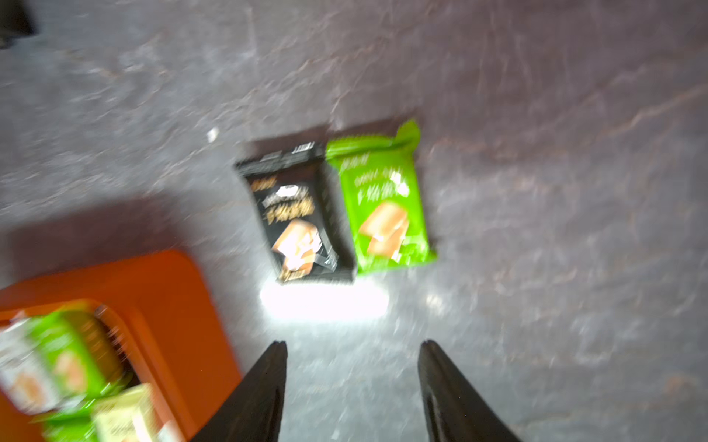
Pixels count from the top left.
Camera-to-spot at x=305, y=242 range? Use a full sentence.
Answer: The spot at x=305, y=242 lies at roughly 155 mm from the camera.
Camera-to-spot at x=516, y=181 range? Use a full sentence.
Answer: The spot at x=516, y=181 lies at roughly 146 mm from the camera.
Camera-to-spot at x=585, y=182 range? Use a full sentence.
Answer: The spot at x=585, y=182 lies at roughly 142 mm from the camera.
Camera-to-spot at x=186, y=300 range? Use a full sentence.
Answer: The spot at x=186, y=300 lies at roughly 173 mm from the camera.
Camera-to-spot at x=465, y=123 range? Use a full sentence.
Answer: The spot at x=465, y=123 lies at roughly 141 mm from the camera.
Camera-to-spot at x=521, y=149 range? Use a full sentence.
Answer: The spot at x=521, y=149 lies at roughly 141 mm from the camera.
